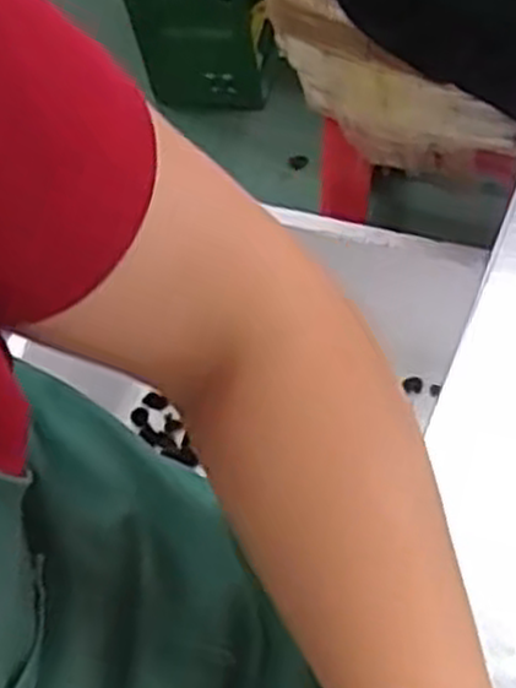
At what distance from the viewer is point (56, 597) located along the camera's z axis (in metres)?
0.403

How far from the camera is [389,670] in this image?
31.6 centimetres

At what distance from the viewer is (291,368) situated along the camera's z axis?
298 millimetres

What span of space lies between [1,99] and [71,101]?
0.026 meters

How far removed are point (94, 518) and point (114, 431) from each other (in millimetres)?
62

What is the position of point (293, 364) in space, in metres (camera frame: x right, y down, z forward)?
(0.012, 0.006, 0.298)

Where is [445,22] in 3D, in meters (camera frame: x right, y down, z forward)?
(0.168, -0.290, 0.806)

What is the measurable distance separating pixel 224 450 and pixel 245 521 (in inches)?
1.14

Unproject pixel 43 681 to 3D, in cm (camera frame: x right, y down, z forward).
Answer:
(-8.1, 13.0, 38.5)

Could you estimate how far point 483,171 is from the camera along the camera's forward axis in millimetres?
1080

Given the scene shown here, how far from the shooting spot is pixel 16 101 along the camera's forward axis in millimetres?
235

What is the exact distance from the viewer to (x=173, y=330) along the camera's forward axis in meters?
0.305

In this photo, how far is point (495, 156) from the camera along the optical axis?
1045 millimetres

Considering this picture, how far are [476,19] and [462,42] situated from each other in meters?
0.033

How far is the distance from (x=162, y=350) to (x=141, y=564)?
0.148 m

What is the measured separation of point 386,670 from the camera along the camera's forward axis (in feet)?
1.038

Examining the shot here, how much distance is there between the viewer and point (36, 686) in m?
0.380
